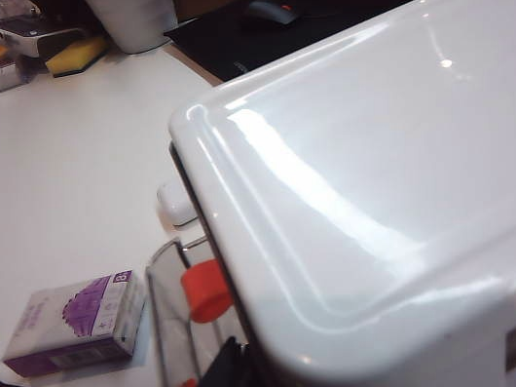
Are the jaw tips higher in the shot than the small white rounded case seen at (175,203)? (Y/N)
N
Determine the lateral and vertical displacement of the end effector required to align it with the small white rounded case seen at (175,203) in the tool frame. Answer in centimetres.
left: 8.7 cm / down: 12.3 cm
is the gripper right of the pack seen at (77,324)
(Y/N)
Y
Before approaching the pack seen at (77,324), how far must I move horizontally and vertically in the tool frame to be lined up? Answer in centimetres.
left: 12.1 cm / down: 13.3 cm
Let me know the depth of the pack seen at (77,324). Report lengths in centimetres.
approximately 27.2 cm
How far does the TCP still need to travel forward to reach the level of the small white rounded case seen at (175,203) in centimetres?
approximately 23.9 cm
